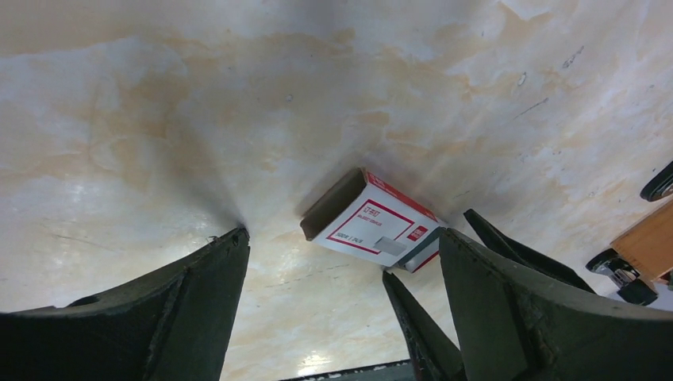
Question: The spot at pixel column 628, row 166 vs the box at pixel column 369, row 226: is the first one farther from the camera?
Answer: yes

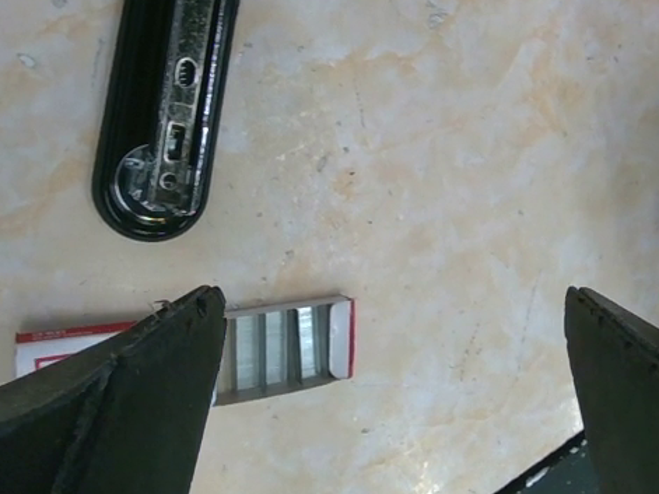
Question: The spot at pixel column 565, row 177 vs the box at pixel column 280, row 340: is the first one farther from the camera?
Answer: yes

